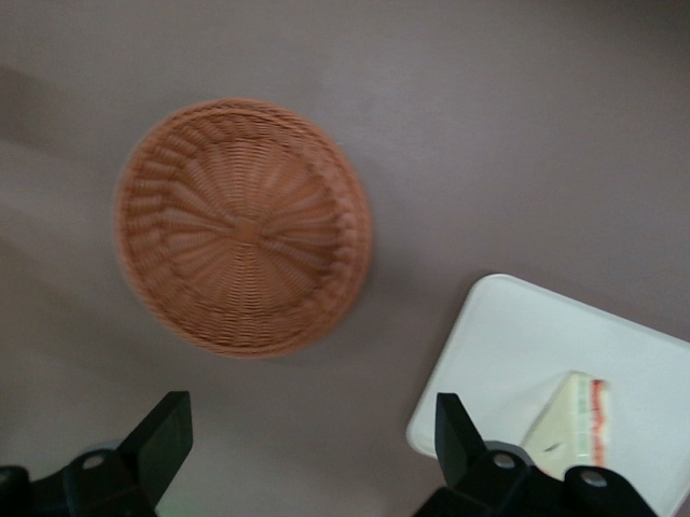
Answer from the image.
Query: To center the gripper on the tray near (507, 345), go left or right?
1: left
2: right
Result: 2
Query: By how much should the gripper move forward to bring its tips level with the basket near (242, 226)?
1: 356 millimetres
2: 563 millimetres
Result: 1
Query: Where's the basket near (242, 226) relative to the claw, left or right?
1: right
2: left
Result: 2
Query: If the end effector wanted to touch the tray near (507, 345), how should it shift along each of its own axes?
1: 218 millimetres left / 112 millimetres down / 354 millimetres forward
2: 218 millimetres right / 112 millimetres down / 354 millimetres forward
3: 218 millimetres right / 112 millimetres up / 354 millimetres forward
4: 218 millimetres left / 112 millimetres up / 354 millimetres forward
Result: 2
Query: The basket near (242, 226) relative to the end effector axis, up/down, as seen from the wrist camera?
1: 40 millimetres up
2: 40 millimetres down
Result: 1
